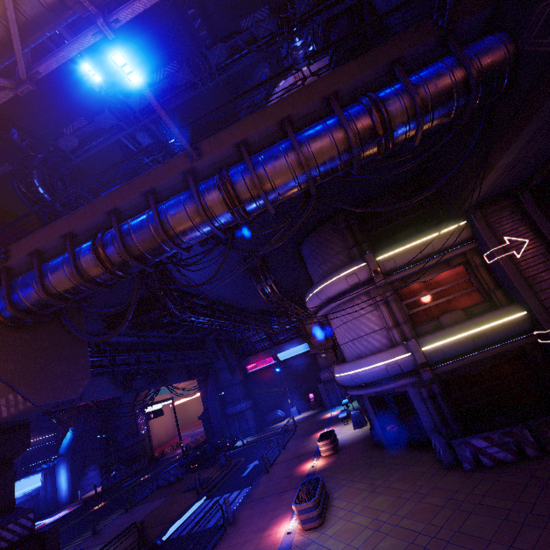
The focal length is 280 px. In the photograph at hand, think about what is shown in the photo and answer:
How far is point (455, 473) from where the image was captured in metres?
10.2

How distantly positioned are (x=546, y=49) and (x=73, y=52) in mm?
11416

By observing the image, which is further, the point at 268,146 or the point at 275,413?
the point at 275,413

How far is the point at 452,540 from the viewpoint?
24.0ft

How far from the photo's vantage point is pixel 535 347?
12.1m

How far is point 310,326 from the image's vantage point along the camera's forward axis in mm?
33642

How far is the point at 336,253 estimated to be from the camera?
1600cm

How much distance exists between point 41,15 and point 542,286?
18.5m

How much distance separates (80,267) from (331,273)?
11.3 meters

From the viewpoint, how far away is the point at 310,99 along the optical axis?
8406 mm

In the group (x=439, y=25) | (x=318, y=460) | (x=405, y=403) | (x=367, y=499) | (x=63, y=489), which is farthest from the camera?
(x=63, y=489)

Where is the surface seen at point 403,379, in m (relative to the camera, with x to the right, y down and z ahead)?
(5.96, 4.85, 12.98)

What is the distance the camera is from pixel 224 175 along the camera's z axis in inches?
350

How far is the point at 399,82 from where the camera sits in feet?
26.8

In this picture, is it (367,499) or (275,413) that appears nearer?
(367,499)

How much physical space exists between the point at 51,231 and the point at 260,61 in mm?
56857

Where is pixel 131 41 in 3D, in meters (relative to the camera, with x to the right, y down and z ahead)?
(-5.70, -9.25, 11.20)

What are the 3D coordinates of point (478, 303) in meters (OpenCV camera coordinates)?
(9.84, 1.36, 13.47)

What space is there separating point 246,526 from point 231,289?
569 inches

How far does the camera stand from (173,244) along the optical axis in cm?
941

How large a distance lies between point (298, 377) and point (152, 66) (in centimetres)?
3442

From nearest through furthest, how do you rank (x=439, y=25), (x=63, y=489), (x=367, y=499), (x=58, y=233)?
(x=439, y=25) → (x=58, y=233) → (x=367, y=499) → (x=63, y=489)

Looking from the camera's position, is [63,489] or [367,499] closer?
[367,499]
